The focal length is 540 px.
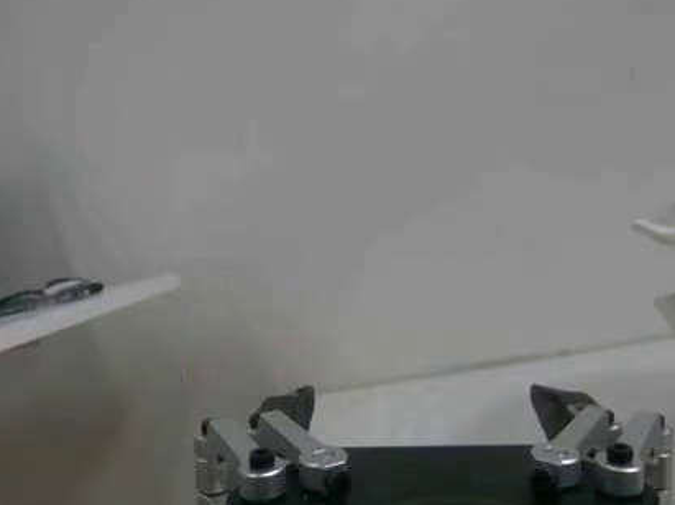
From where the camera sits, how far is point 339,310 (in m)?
0.728

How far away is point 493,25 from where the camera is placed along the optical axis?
631mm

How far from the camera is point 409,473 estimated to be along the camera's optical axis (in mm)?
161

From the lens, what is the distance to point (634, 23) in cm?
58.9

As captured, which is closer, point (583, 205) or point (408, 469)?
point (408, 469)

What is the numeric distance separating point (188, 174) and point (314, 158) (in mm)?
180

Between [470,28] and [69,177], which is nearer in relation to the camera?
[470,28]

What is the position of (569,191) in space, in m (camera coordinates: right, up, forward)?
(0.282, 0.075, 0.632)

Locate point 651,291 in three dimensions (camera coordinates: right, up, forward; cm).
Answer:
(38.5, -4.7, 62.2)

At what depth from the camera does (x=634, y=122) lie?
23.71 inches

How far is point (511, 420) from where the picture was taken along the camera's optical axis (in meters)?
0.518

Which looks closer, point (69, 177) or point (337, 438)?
point (337, 438)

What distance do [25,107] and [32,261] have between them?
22.0 centimetres

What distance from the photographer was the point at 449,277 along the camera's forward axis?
26.95 inches

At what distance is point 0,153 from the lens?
831mm

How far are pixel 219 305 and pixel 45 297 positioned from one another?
0.732ft

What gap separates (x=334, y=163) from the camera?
27.71 inches

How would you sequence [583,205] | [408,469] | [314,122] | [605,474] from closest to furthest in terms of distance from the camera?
[605,474], [408,469], [583,205], [314,122]

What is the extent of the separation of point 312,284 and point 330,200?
0.377 ft

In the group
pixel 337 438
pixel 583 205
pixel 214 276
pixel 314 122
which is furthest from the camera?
pixel 214 276

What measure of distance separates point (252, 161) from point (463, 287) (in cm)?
32.4

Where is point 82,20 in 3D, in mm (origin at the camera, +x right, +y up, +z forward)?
(-339, 311, 770)

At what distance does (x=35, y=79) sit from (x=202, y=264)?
0.347 m
